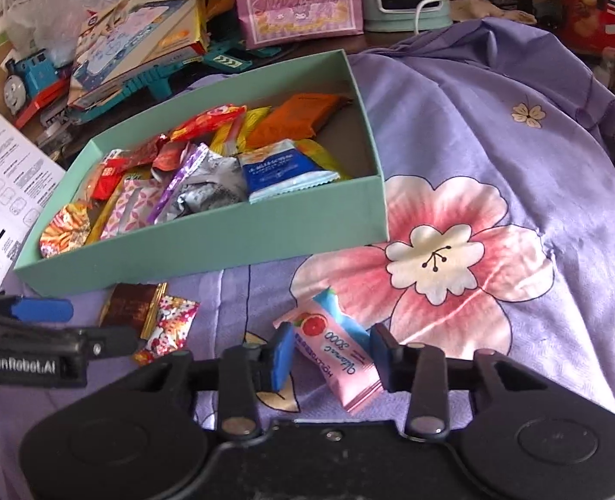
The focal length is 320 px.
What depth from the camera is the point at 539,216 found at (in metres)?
0.19

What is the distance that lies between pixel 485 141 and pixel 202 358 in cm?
29.1

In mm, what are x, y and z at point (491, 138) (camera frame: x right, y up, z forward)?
(168, 105, 249)

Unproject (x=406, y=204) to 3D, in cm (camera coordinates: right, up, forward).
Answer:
(7.2, 3.3, 22.5)

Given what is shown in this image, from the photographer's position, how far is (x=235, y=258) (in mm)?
225

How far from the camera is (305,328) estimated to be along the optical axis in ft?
0.49

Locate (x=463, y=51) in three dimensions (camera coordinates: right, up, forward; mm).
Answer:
(217, 288, 355)

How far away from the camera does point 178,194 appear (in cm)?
24.7

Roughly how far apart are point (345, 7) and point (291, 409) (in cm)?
58.8

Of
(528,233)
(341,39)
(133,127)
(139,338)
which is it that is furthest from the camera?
(341,39)

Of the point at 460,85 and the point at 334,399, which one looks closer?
the point at 334,399

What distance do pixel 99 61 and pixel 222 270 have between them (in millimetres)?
571

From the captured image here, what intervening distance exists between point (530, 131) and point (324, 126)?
21.4 cm

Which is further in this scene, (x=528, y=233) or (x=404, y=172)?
(x=404, y=172)

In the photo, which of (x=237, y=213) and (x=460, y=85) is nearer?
(x=237, y=213)

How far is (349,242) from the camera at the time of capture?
21.1cm

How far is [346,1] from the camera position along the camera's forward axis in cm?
43.3

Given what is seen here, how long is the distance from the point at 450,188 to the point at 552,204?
8.5 cm

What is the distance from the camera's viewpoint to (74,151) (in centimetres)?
57.1

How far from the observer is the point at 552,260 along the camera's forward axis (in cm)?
16.7

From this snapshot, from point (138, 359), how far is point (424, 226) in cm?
22.1

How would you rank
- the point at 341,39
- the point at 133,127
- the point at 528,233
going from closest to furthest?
1. the point at 528,233
2. the point at 133,127
3. the point at 341,39

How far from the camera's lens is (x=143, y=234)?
0.20 m
